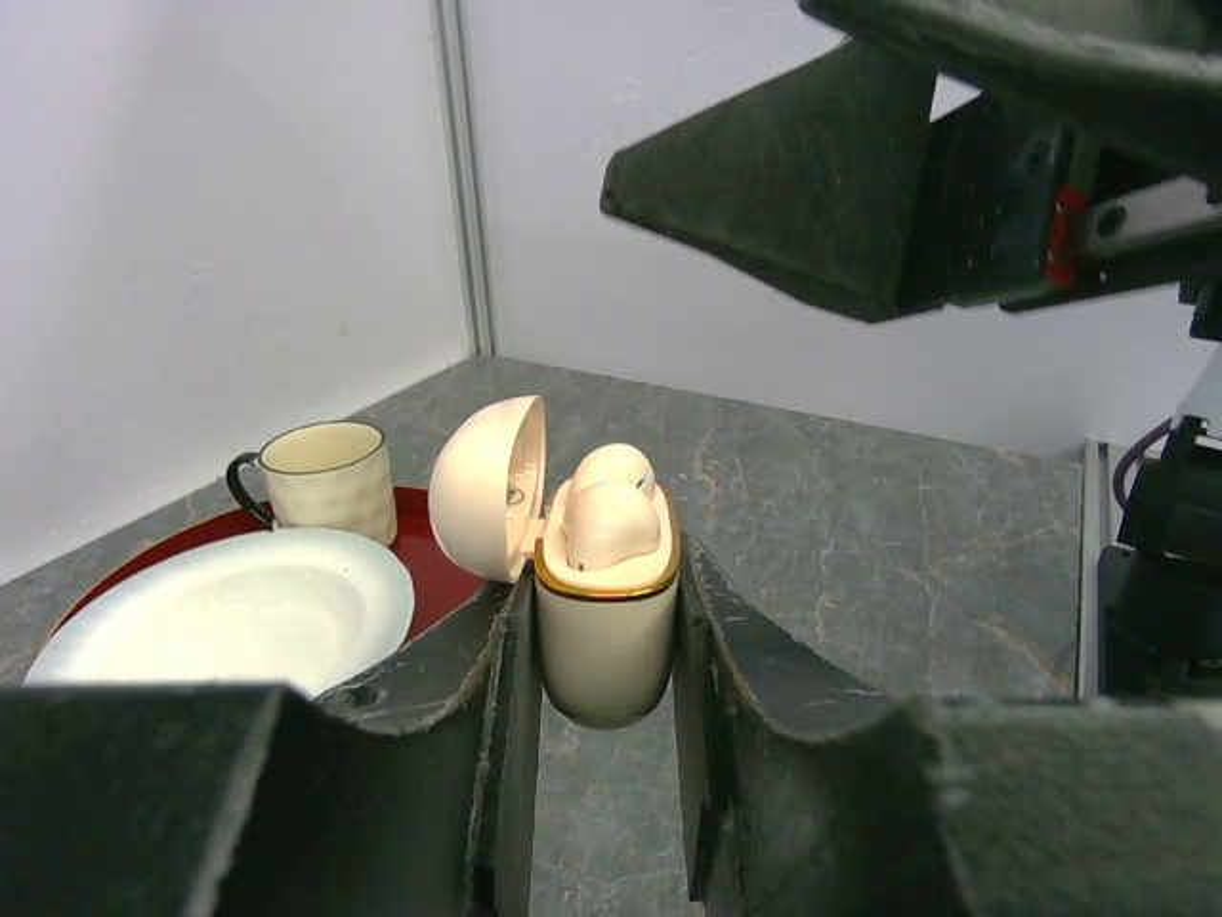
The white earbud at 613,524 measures 1.4 centimeters across.
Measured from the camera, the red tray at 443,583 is 53.8 centimeters away.
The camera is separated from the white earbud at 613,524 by 11.2 centimeters.
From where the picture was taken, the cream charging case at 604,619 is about 10.6 centimeters away.
